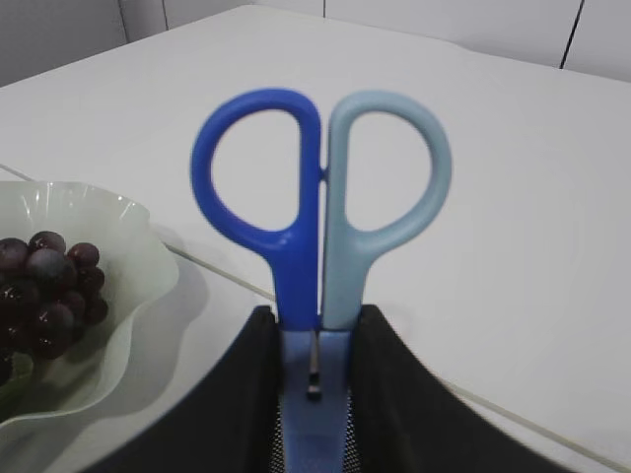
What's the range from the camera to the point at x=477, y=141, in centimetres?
50.2

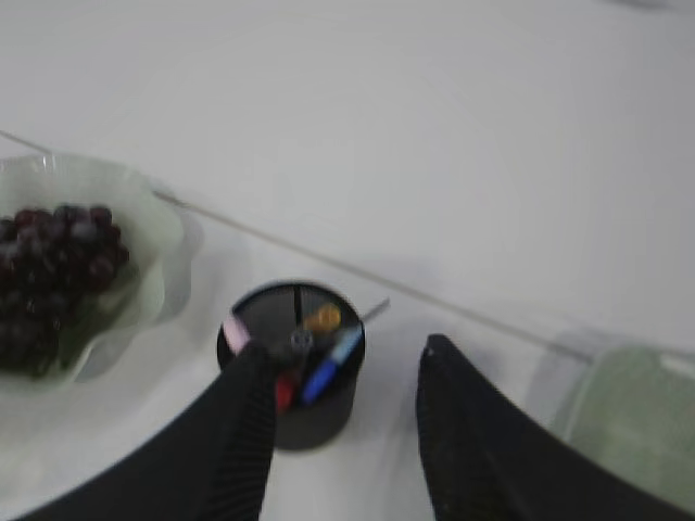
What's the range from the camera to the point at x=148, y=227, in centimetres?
42.6

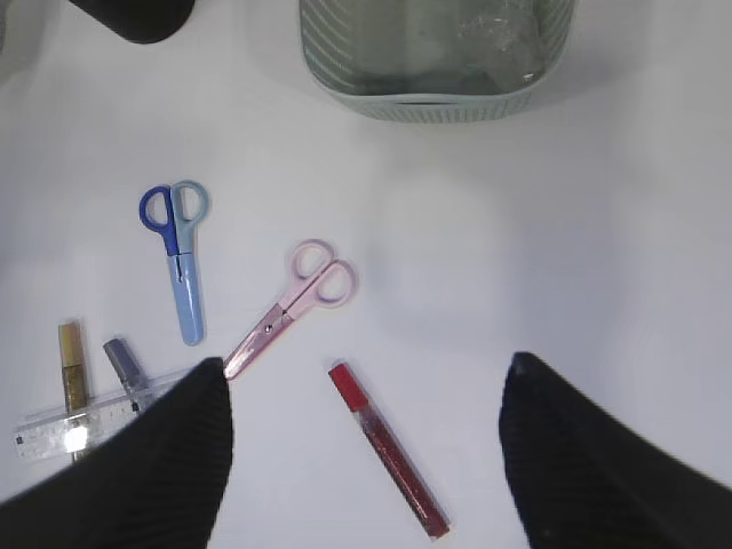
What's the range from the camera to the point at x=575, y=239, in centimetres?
37.4

